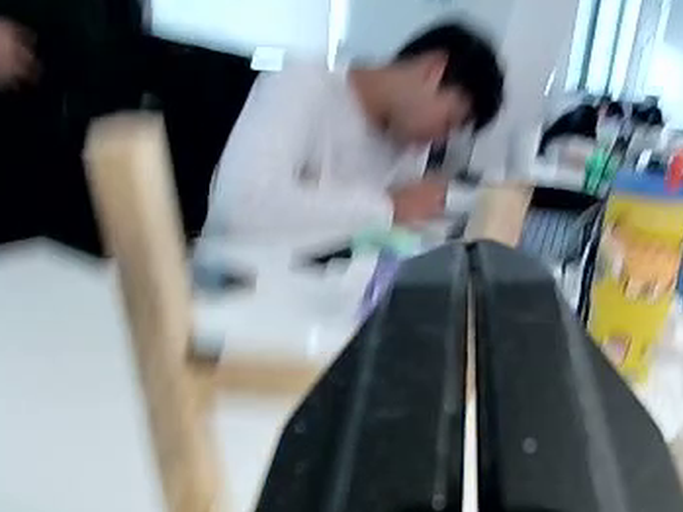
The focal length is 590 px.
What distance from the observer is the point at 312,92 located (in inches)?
41.96

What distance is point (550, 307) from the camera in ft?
0.230

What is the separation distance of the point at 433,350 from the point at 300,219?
3.032ft

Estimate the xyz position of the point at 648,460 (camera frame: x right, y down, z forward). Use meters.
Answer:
(0.031, 0.021, 0.056)

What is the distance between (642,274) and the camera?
530mm

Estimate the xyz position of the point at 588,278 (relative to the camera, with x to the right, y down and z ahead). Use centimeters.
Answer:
(26.4, 2.5, 60.6)

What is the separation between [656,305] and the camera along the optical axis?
53.9 cm

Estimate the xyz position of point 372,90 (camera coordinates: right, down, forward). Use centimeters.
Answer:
(5.9, -31.1, 111.6)

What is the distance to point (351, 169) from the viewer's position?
44.63 inches

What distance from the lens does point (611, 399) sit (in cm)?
6.0

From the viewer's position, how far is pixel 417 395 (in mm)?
61

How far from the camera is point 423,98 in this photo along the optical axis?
42.75 inches

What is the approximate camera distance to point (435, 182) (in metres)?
1.109
